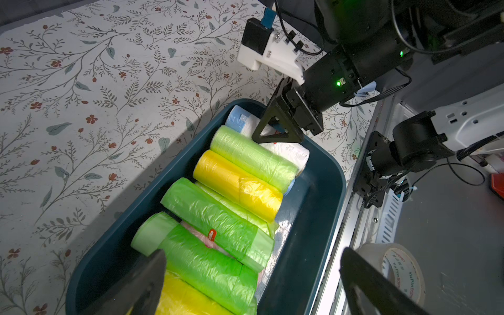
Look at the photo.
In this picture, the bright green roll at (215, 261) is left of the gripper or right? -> Left.
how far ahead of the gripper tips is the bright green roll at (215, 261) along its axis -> Approximately 6.9cm.
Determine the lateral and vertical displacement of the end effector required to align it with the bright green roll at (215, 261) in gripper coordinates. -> Left by 4.1cm, down by 10.6cm.
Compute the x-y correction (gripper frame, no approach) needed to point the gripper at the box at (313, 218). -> Right by 11.2cm, down by 14.8cm.
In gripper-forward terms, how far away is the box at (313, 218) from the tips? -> Approximately 17.5cm.
